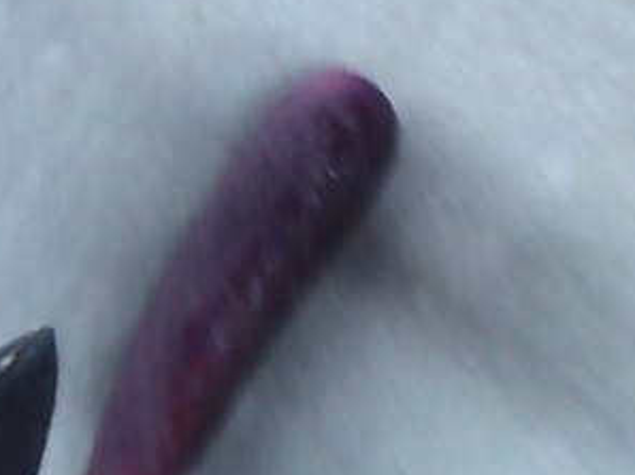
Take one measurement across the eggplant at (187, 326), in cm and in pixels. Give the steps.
True size ~ 3.6 cm
Opposite edges: (147, 301), (251, 367)
Apparent size = sqrt((251 - 147)**2 + (367 - 301)**2) = 123 px
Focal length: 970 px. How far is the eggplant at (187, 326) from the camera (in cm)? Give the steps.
Depth = focal length * true size / apparent size = 970 * 3.6 / 123 = 28.4 cm
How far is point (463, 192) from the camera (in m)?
0.301
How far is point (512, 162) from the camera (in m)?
0.300
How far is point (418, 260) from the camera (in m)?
0.298
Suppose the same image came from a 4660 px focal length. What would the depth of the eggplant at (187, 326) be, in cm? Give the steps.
Depth = focal length * true size / apparent size = 4660 * 3.6 / 123 = 136.4 cm
